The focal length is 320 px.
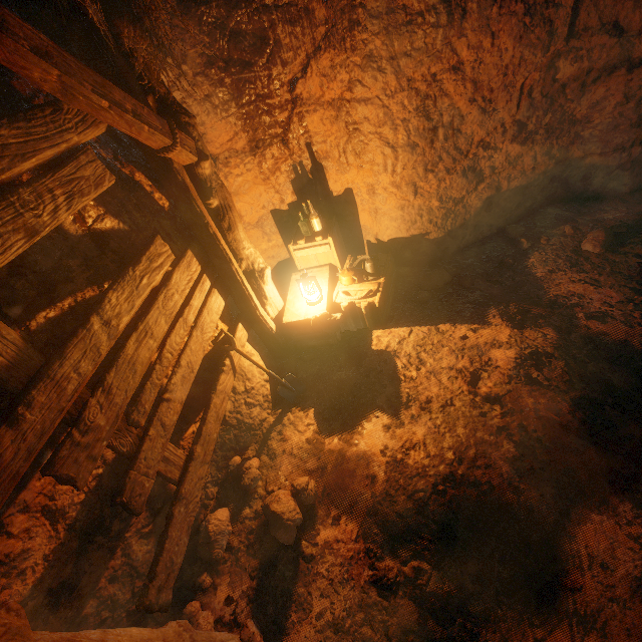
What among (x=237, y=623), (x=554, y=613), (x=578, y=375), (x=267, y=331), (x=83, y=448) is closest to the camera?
(x=83, y=448)

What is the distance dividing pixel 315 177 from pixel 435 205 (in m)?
1.82

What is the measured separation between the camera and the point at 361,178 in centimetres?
461

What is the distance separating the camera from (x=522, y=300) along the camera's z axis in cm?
404

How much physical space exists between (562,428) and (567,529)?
2.61 feet

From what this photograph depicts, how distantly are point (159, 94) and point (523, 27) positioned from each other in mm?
3712

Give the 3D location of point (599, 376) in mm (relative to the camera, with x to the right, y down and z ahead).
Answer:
(2659, 532, 3066)

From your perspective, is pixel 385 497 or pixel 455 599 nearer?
pixel 455 599

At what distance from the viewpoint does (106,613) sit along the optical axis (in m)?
2.53

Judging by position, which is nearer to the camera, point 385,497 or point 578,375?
point 385,497

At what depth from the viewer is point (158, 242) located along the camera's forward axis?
8.77 feet

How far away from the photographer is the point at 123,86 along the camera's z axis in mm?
2340

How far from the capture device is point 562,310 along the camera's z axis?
12.5ft

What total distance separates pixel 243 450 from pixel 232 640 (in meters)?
1.57

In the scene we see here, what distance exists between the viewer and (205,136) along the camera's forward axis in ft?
13.9

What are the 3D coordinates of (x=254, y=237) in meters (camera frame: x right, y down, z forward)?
(-1.14, -1.43, 5.48)

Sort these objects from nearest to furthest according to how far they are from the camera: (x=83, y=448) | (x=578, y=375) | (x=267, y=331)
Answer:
1. (x=83, y=448)
2. (x=578, y=375)
3. (x=267, y=331)

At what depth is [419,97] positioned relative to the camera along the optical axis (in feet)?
12.5

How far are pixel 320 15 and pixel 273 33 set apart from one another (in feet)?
1.92

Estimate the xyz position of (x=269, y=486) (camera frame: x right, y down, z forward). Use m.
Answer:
(-0.54, 1.73, 3.38)

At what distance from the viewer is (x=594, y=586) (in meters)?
2.20

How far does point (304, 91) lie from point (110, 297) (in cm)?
354

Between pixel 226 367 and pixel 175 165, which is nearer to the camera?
pixel 175 165
